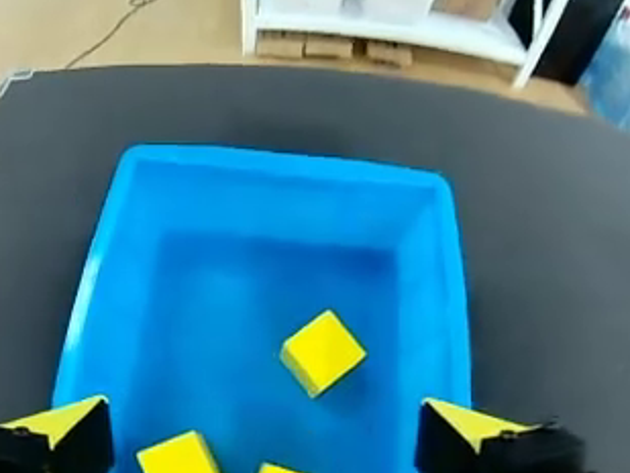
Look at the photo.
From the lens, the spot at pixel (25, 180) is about 268 mm away.
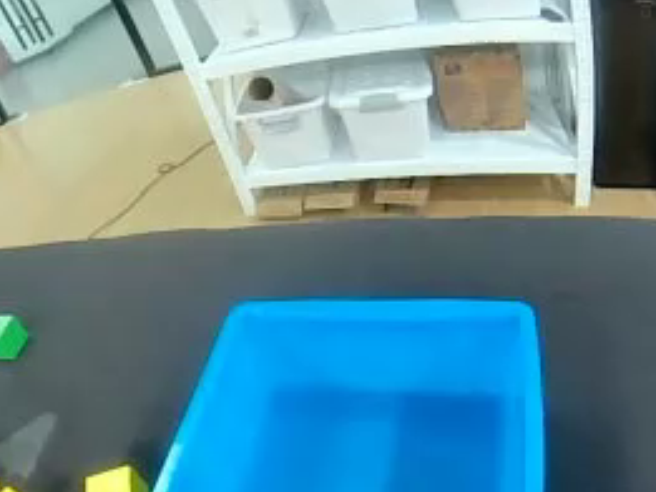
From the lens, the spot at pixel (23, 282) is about 522 mm away.
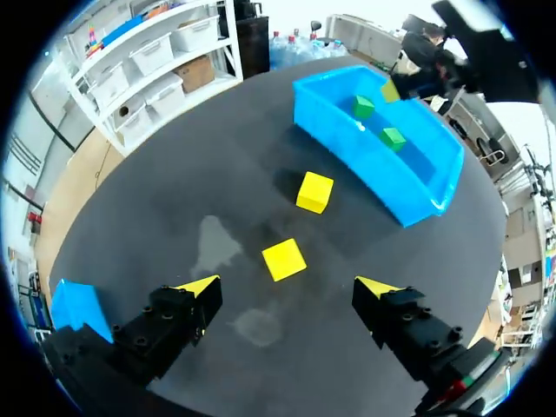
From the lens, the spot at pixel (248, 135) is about 246 mm away.
